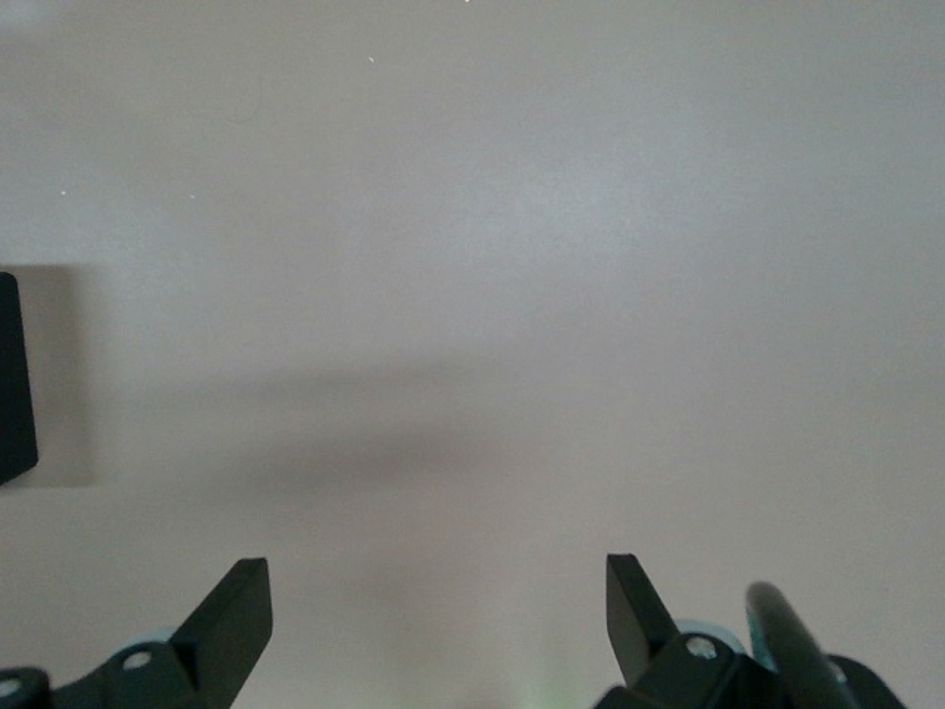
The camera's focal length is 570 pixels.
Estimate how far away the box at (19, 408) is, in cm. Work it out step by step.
Actual size ≈ 19.8 cm
Opposite edges: (19, 294), (19, 476)
Apparent size = 476 − 294 = 182 px
Distance from the camera = focal length × actual size ÷ apparent size = 570 × 19.8 ÷ 182 = 62.0 cm
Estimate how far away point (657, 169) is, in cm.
60.0
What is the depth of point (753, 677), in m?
0.103
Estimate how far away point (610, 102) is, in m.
0.591
